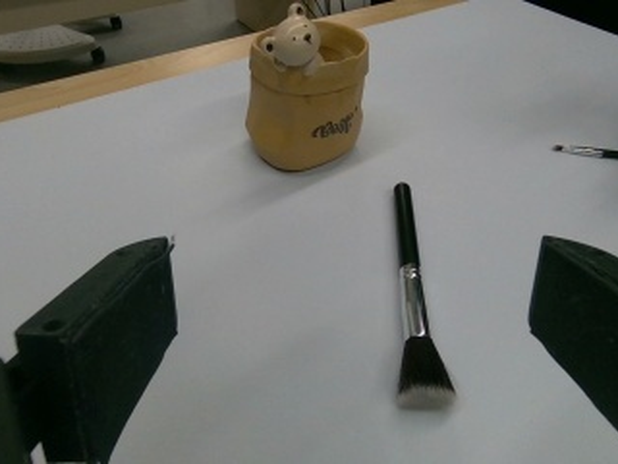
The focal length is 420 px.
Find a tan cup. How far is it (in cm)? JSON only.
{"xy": [304, 111], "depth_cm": 26.5}
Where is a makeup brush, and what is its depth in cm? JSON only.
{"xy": [423, 387], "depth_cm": 17.9}
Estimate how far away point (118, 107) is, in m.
0.354
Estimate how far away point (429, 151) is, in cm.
32.5
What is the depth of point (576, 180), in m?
0.306
